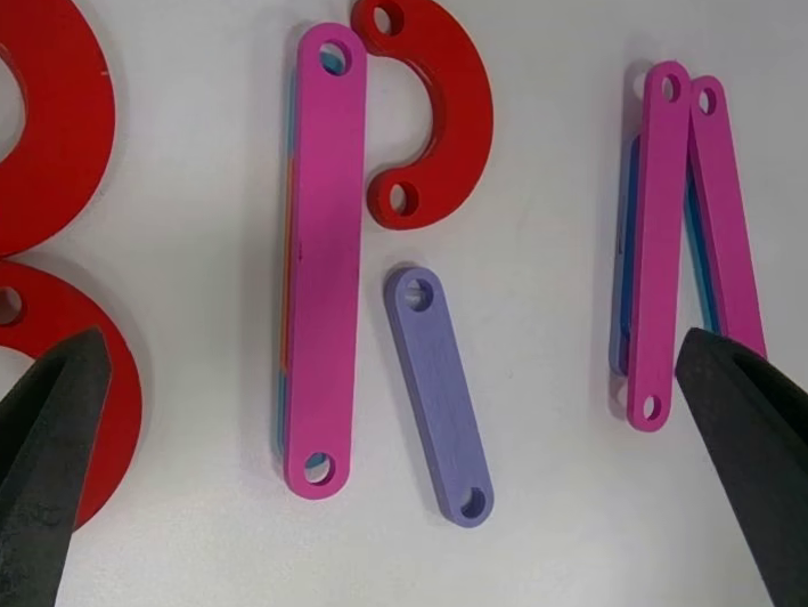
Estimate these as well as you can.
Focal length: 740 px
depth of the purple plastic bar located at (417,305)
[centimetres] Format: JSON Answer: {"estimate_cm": 22.9}
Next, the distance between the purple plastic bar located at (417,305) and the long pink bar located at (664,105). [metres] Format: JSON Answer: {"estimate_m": 0.118}
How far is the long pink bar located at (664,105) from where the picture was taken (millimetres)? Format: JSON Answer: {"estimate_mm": 255}
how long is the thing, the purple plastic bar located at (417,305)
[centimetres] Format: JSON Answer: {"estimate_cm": 8.6}
